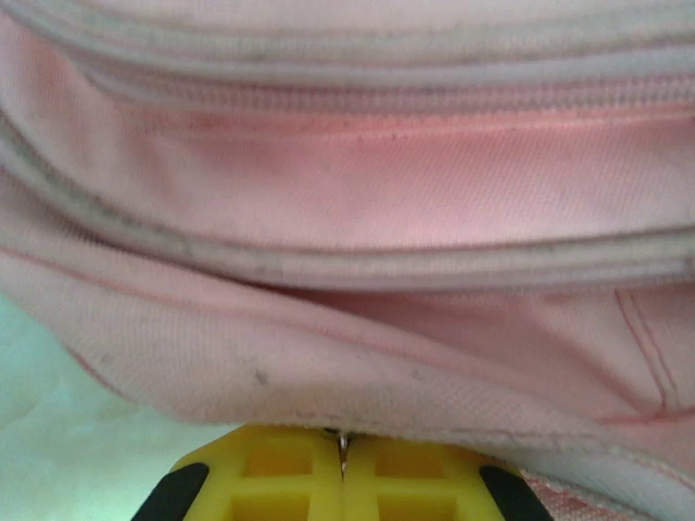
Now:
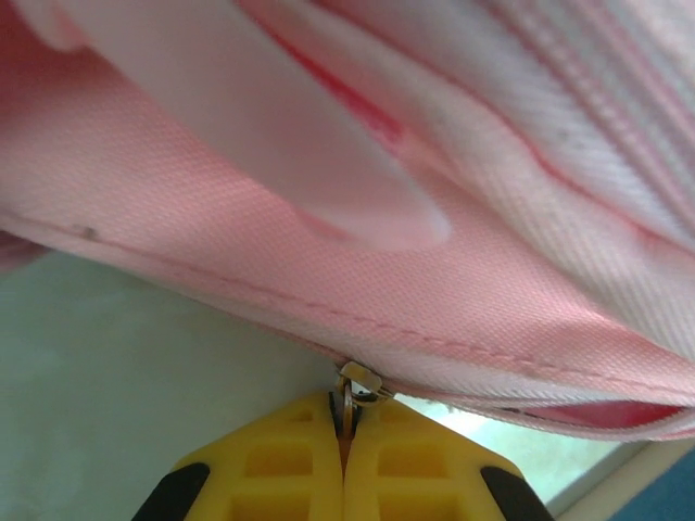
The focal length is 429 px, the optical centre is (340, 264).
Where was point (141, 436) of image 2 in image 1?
out of view
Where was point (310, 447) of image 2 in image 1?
on the gripper
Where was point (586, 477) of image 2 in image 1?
out of view
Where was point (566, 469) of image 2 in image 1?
out of view
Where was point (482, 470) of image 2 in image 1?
on the gripper
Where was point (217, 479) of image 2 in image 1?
on the gripper
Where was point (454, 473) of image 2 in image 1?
on the gripper
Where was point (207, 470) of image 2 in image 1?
on the gripper
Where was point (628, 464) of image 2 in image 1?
out of view
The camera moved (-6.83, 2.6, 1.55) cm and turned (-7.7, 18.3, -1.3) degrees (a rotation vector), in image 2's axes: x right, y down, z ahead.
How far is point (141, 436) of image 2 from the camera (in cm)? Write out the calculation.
Match in image 1: out of view, so can't triangulate
Depth by eye: about 8.6 cm
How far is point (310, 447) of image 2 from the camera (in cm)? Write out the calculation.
Match in image 1: it moves with the camera, so can't triangulate
Depth by eye: about 7.1 cm
